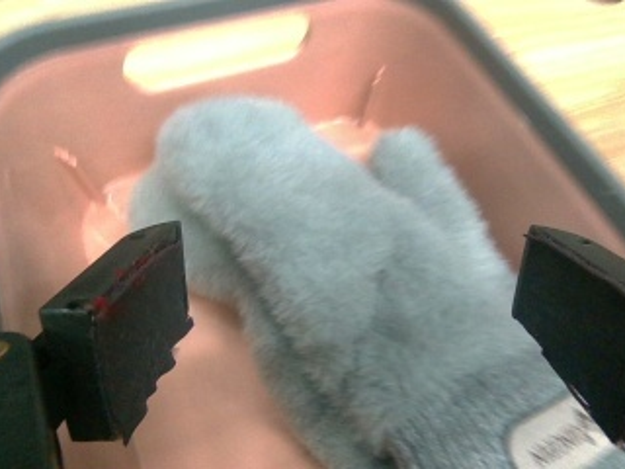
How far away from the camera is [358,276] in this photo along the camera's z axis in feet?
0.458

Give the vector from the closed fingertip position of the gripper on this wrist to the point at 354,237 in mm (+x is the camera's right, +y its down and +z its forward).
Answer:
(4, -7, 29)

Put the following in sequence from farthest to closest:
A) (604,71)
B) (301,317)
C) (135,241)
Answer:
(604,71)
(301,317)
(135,241)

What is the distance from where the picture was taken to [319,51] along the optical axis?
0.209 metres

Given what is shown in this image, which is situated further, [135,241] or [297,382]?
[297,382]

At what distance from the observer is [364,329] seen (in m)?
0.137

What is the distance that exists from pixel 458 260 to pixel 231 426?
0.114 metres

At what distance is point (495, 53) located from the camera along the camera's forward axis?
0.555ft

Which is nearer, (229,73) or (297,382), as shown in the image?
(297,382)

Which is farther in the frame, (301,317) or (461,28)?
(461,28)

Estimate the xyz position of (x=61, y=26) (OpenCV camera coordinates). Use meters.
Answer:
(-0.095, -0.079, 0.159)

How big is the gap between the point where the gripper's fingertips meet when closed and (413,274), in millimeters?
38

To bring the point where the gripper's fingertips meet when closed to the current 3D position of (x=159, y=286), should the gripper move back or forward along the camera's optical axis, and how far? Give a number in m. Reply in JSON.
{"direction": "back", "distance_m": 0.032}

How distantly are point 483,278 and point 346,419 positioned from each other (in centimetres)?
6.9

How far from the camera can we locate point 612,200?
0.143m

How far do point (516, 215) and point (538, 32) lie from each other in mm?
220

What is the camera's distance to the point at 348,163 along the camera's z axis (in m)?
0.159

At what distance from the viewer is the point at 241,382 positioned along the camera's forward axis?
0.604 feet

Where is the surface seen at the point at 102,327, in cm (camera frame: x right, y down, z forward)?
(-3.2, 1.4, 6.3)

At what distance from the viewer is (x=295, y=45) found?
0.205m

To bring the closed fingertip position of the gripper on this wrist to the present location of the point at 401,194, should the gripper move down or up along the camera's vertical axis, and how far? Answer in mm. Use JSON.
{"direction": "up", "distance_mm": 24}

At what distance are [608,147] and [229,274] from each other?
0.261 metres

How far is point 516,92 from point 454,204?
0.160 feet

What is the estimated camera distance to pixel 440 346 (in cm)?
13.4

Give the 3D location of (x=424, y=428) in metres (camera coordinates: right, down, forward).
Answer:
(0.033, 0.057, 0.123)

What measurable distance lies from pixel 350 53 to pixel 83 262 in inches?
6.49

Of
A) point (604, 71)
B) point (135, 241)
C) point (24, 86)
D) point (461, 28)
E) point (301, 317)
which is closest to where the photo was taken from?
point (135, 241)
